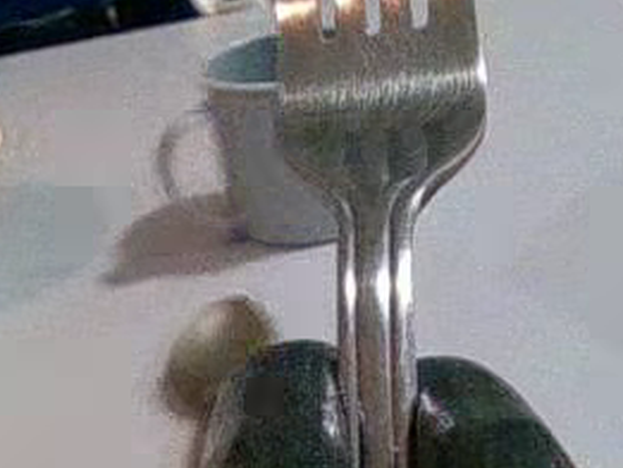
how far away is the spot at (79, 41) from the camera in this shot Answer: around 79.9 cm
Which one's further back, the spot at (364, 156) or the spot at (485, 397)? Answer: the spot at (364, 156)
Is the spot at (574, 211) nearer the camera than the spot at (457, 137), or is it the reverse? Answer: the spot at (457, 137)
